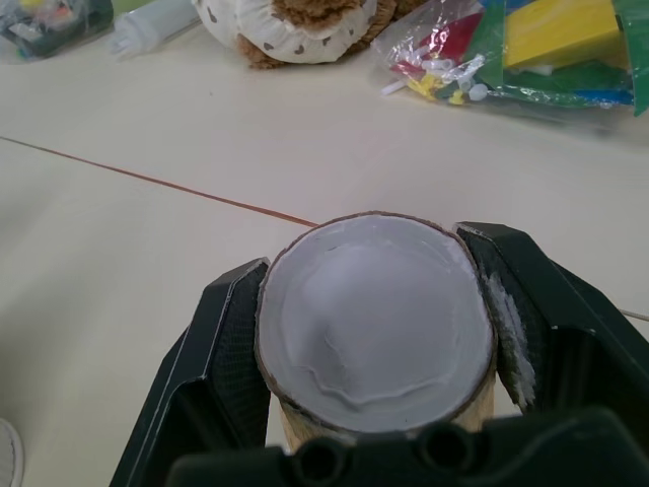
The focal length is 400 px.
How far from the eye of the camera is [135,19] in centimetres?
38.8

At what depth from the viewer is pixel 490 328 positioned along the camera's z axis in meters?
0.071

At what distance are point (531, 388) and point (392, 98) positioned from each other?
26.2 centimetres

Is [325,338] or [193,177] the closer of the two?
[325,338]

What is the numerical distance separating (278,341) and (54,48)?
1.672ft

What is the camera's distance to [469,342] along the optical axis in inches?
2.80

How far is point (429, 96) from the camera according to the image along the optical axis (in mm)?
271

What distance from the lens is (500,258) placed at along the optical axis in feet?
0.235

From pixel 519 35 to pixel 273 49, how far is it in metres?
0.165

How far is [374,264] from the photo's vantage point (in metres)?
0.087

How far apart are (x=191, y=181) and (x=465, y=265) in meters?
0.193

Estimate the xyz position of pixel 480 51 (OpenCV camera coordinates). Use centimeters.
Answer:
(9.8, -11.7, 24.1)

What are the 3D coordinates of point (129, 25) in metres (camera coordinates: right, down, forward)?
(-0.184, -0.210, 0.382)

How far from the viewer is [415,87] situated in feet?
0.890

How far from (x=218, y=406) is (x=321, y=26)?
0.936 ft

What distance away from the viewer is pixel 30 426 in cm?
14.5

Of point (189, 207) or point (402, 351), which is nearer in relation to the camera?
point (402, 351)

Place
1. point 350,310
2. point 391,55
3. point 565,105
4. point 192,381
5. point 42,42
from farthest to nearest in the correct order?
point 42,42 → point 391,55 → point 565,105 → point 350,310 → point 192,381

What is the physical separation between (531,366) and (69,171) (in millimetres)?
271

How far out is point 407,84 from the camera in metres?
0.281

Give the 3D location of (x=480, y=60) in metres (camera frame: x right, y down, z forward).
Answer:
(0.097, -0.111, 0.240)

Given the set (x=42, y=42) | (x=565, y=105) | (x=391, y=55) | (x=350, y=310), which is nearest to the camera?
(x=350, y=310)
